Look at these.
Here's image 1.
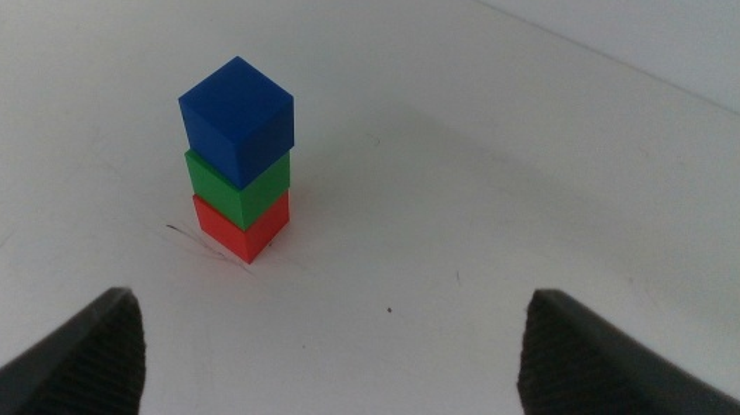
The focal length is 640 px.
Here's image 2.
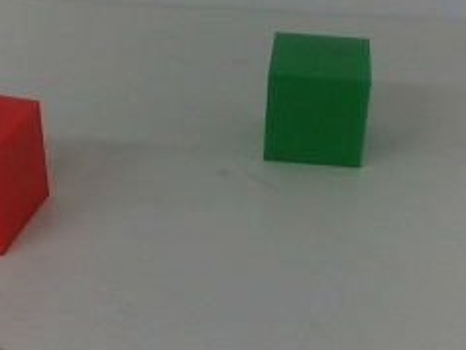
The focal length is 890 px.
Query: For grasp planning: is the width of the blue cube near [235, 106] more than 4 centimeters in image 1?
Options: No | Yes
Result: Yes
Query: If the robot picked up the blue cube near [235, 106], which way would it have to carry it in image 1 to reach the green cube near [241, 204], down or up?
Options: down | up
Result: down
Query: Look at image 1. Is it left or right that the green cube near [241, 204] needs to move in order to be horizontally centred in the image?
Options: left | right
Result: right
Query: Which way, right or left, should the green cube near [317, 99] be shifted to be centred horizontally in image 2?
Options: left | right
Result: left
